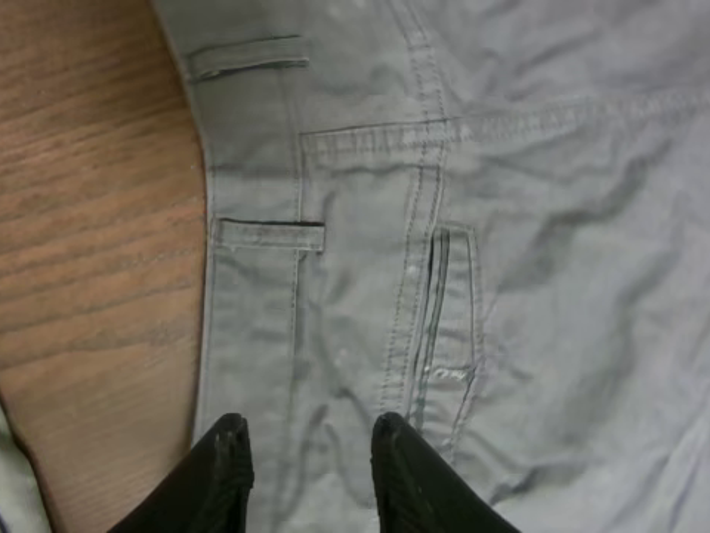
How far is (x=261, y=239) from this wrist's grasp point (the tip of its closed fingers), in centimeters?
12.9

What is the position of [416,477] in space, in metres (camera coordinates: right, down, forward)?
(0.008, 0.029, 0.067)

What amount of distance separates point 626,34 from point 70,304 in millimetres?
284

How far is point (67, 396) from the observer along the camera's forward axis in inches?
7.93

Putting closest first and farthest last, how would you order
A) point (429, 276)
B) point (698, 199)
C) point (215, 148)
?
1. point (215, 148)
2. point (429, 276)
3. point (698, 199)

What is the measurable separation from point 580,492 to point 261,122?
0.25m

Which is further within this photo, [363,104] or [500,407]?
[500,407]

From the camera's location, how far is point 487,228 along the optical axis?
0.23 m

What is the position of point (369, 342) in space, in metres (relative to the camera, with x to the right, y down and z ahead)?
(0.006, 0.036, 0.227)

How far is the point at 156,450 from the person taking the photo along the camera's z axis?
21.3 cm

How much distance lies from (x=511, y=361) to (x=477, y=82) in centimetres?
13.4

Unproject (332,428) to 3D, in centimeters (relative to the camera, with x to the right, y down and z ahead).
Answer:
(-1.1, 7.7, 22.8)

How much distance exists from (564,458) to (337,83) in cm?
21.8

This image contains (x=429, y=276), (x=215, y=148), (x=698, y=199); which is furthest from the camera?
(x=698, y=199)

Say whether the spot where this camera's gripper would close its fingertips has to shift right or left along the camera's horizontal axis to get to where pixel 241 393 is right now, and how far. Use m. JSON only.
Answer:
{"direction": "left", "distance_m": 0.043}

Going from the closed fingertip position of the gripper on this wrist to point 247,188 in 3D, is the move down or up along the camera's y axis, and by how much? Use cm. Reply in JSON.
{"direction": "up", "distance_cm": 6.8}

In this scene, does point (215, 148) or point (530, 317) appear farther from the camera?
point (530, 317)

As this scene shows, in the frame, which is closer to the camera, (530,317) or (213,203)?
(213,203)

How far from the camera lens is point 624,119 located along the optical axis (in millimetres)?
243

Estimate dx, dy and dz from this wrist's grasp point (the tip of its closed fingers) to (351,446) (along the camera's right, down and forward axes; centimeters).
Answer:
(0.7, 5.3, 13.7)

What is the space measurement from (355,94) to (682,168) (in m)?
0.17

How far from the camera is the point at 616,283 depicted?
0.25 m

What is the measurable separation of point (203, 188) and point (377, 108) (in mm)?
85

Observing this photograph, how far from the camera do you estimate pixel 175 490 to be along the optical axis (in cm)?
6.1

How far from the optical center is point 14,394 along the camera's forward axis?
196mm

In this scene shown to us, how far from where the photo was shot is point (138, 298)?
203 millimetres

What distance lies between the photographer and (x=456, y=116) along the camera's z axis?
22.3cm
